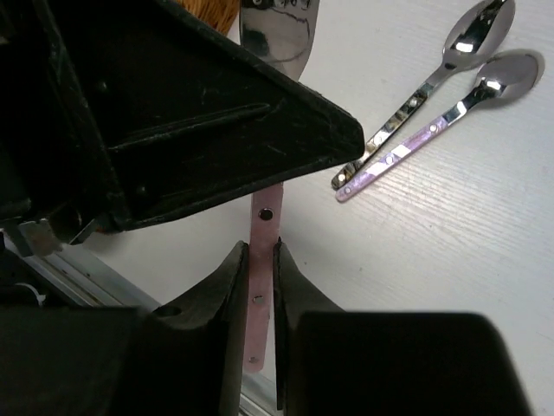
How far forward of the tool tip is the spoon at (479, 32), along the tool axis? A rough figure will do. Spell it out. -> twenty-two centimetres
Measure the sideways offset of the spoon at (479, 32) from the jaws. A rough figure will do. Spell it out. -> right eighteen centimetres
